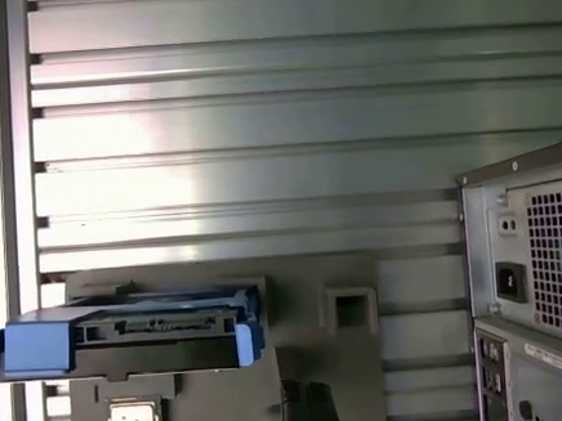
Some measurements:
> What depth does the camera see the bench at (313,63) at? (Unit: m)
0.37
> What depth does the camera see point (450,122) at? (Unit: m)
0.37
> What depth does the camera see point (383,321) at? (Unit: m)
0.36
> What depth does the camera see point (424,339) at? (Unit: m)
0.36
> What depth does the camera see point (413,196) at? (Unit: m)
0.37
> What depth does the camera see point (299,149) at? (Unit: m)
0.37
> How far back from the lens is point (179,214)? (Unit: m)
0.36
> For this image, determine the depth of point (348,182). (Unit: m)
0.37
